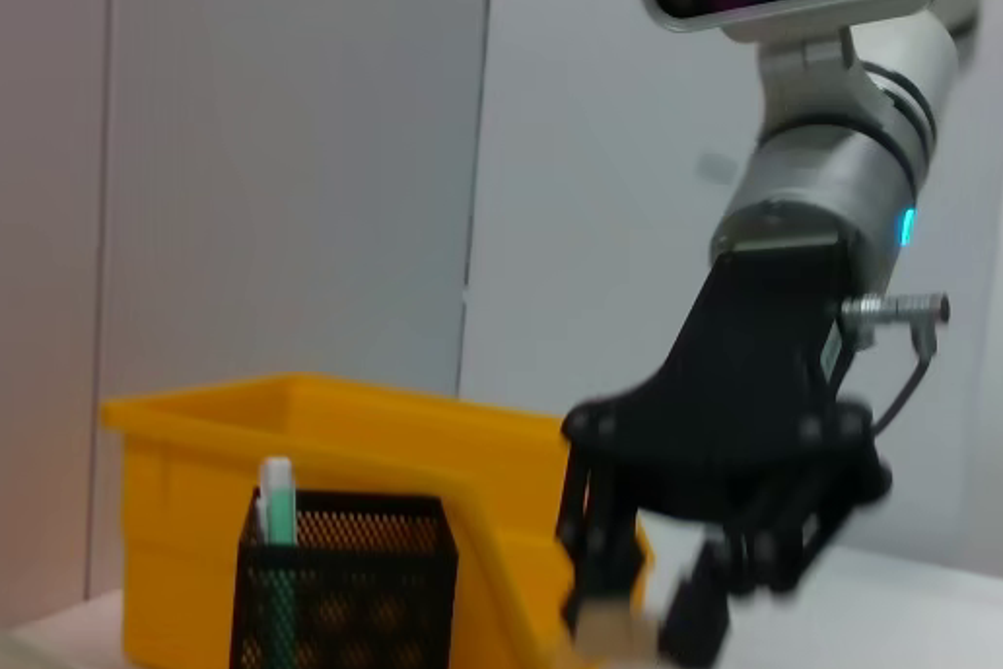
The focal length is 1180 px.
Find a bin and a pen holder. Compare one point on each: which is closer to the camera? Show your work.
Bin: at (199, 446), depth: about 49.7 cm
Pen holder: at (341, 631), depth: about 39.0 cm
Compare the depths: 39.0 < 49.7
Closer to the camera: pen holder
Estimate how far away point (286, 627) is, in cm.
38.6
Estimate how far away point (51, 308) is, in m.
0.56
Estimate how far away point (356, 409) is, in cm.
61.4
